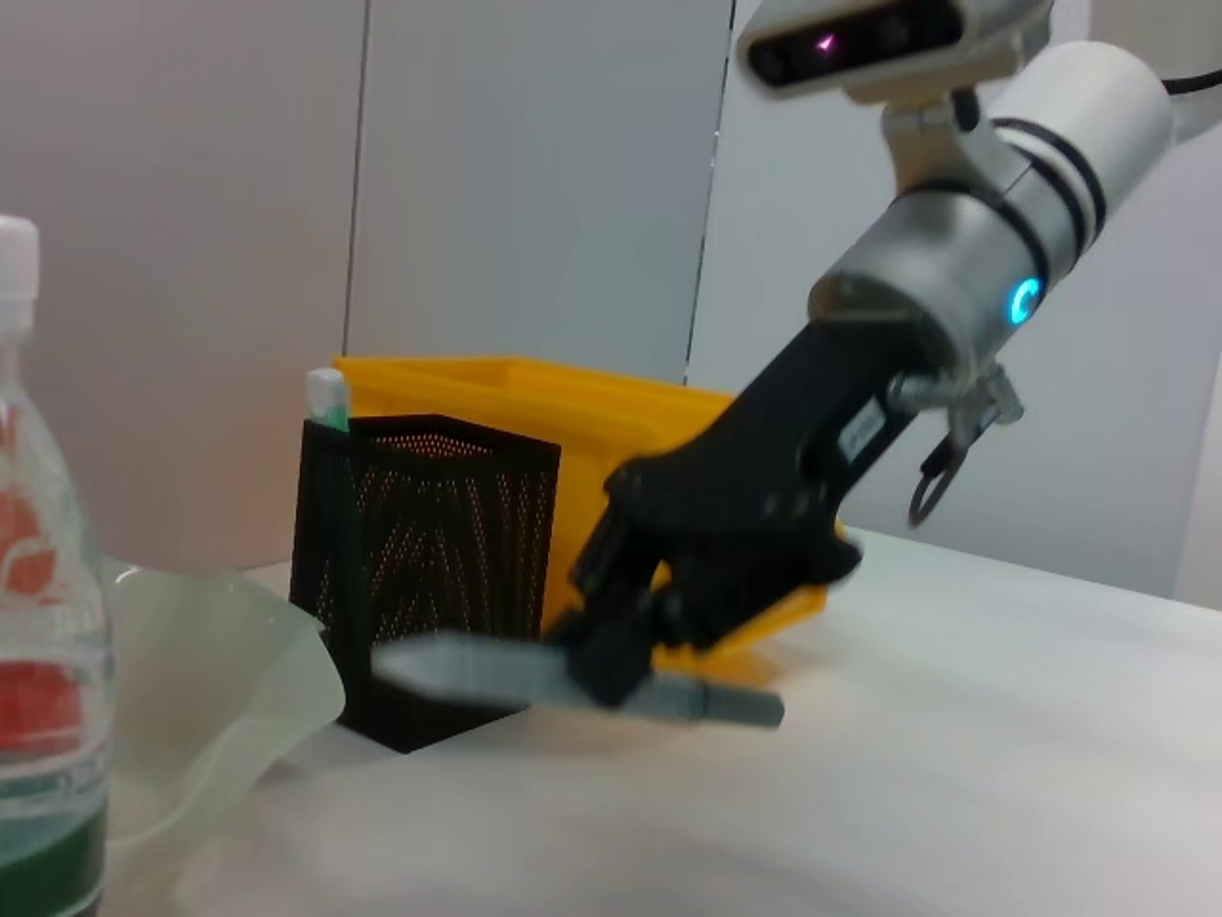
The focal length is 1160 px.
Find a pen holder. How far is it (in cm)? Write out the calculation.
Pixel: (422, 535)
Opposite edges: (293, 573), (542, 593)
Size in pixels = sqrt((542 - 293)^2 + (593 - 573)^2) = 250 px
True size ≈ 9.6 cm
Distance = focal length * true size / size in pixels = 1160 * 9.6 / 250 = 44.5 cm
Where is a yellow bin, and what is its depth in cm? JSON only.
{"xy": [604, 419], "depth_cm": 47.4}
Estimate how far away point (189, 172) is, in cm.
54.7
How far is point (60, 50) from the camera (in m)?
0.485
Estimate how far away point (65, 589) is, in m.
0.192
